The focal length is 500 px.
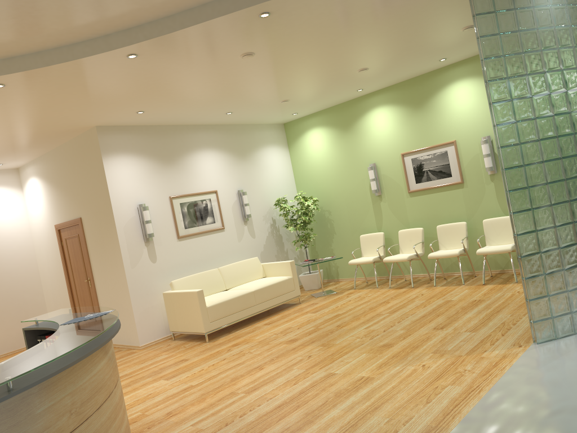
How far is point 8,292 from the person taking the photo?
29.8 ft

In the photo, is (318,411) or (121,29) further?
(121,29)

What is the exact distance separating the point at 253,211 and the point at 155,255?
2254mm

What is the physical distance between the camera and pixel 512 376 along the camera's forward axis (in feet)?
12.9

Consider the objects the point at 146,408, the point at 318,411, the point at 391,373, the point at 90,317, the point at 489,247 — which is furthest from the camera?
the point at 489,247

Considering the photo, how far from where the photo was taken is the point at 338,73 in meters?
7.04

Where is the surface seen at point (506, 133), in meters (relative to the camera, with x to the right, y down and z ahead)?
(1.95, -0.74, 4.47)

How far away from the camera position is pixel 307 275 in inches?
374

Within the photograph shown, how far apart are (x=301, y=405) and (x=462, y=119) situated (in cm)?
548

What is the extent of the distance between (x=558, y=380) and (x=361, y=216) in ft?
19.2

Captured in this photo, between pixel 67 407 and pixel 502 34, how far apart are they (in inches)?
175

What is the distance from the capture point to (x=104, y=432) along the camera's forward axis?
2.85 metres

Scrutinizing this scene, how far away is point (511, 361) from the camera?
4221 mm

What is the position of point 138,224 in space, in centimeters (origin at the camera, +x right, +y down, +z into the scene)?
(-229, 12, 761)

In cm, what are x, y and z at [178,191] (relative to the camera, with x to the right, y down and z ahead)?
(-181, -41, 821)

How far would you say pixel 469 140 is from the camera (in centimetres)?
782

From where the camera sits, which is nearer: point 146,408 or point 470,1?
point 470,1

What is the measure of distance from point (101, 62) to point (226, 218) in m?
4.41

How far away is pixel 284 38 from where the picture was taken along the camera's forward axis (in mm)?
5128

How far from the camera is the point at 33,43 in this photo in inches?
174

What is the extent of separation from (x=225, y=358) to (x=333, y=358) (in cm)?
150

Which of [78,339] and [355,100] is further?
[355,100]

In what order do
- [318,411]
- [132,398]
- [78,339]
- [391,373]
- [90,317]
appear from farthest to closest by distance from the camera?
[132,398]
[391,373]
[318,411]
[90,317]
[78,339]
